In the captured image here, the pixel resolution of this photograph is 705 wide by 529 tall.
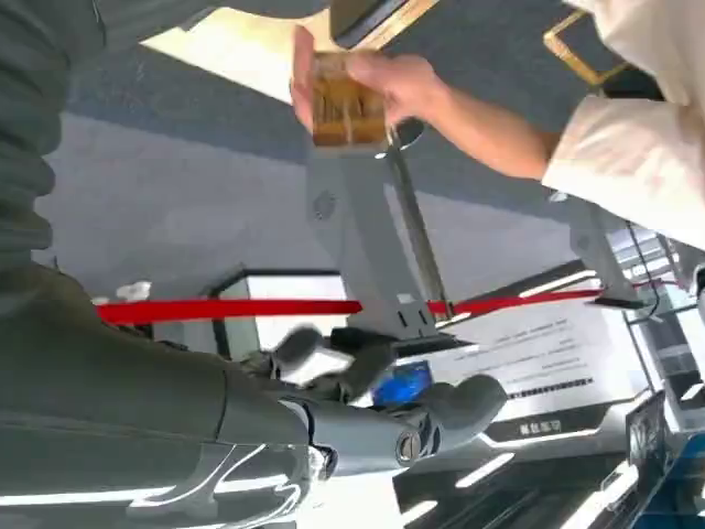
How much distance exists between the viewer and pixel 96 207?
7.290 ft

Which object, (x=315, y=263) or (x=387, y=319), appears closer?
(x=387, y=319)

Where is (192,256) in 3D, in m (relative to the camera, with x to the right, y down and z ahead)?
(-1.000, -0.052, 3.029)

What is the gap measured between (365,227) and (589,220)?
7.667 feet

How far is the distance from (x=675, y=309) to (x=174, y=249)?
16.969 feet

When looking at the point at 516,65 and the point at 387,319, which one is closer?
the point at 387,319

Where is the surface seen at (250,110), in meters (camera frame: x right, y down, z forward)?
(-0.389, -0.591, 1.851)

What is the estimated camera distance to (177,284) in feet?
11.301

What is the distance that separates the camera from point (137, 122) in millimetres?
1756

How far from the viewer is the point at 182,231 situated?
2.684m

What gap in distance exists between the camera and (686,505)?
11.728 ft

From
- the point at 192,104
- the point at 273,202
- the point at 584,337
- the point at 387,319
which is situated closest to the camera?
the point at 387,319

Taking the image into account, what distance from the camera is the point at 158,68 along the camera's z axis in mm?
1548

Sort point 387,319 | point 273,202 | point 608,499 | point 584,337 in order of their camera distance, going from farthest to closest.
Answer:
1. point 584,337
2. point 608,499
3. point 273,202
4. point 387,319

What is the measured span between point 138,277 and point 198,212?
2.961ft

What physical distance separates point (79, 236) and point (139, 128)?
3.081 feet

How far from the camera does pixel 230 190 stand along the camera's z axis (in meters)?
2.388

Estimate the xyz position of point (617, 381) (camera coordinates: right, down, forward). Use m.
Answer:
(3.137, 1.390, 5.454)

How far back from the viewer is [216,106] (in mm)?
1777

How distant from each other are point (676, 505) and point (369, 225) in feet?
12.833

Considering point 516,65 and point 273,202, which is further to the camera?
point 273,202

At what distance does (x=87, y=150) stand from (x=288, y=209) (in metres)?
1.136

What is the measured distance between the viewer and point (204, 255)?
3.051m
